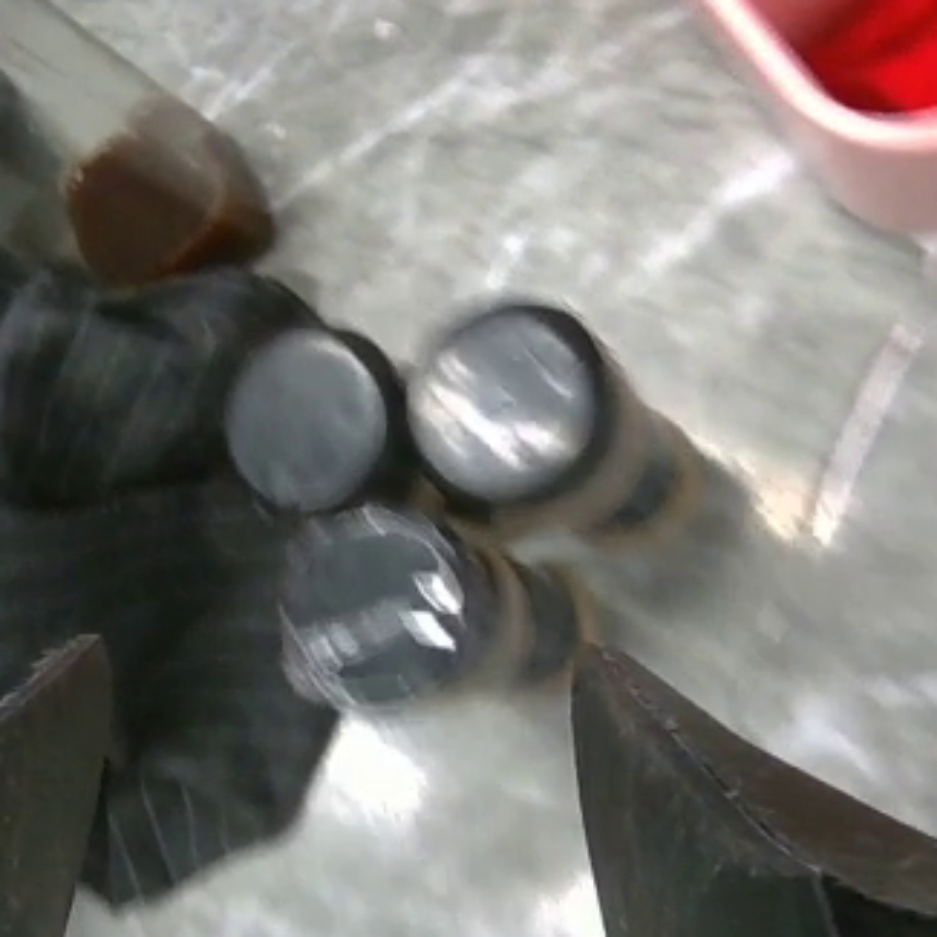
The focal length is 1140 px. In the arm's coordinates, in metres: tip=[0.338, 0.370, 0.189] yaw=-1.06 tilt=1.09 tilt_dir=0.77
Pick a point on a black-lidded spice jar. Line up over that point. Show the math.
Black-lidded spice jar: pixel (405, 609)
Going straight down, the gripper lands at: (649, 687)
Error right in the image ≈ -0.020 m
Error up in the image ≈ 0.013 m
Image right, in the arm's axes = (cos(yaw), sin(yaw)) = (cos(-1.06), sin(-1.06)) = (0.489, -0.872)
Image up, in the arm's axes = (-sin(yaw), cos(yaw)) = (0.872, 0.489)
Move = error right * image right + error up * image up = -0.020 * (0.489, -0.872) + 0.013 * (0.872, 0.489) = (0.002, 0.024) m
Goal = tip + move = (0.338, 0.370) + (0.002, 0.024) = (0.340, 0.394) m
Length of the move = sqrt(0.002^2 + 0.024^2) = 0.024 m
Lined up already (within 0.02 m)? 0.024 >= 0.02, so no
